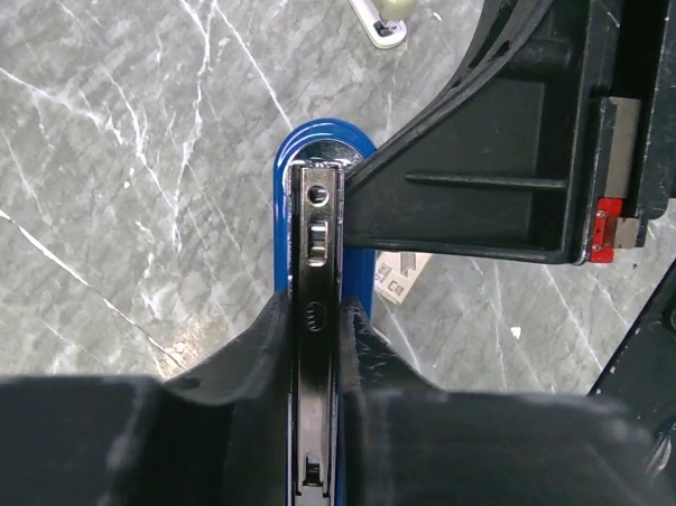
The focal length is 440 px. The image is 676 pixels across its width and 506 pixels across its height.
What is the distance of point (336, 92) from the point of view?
340 millimetres

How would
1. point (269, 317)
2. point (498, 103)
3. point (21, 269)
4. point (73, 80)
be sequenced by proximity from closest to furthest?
point (269, 317) < point (498, 103) < point (21, 269) < point (73, 80)

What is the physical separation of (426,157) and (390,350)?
7.1 centimetres

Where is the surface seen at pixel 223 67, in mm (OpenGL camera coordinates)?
(-87, 141, -332)

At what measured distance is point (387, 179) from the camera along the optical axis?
0.141 metres

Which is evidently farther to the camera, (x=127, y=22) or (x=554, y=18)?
(x=127, y=22)

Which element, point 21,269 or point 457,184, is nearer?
point 457,184

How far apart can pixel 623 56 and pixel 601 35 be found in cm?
1.2

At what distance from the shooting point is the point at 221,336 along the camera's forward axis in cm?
30.4

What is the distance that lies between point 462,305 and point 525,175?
0.198 meters

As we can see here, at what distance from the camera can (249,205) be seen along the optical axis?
1.048 feet

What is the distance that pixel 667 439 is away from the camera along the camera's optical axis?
12.94 inches

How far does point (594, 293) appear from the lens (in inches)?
13.50

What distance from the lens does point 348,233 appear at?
14.2 cm

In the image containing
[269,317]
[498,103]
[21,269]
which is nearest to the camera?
[269,317]

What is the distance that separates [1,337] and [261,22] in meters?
0.292

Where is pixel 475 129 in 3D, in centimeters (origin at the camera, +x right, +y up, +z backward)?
(4.4, 4.0, -14.0)

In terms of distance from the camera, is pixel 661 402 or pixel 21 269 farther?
pixel 661 402

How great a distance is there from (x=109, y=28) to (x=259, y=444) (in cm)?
36.4

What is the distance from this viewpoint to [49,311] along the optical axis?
29.3 cm

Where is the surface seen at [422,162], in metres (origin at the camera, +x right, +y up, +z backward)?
(0.027, 0.029, -0.141)

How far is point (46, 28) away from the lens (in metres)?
0.320

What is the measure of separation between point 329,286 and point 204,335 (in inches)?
7.88
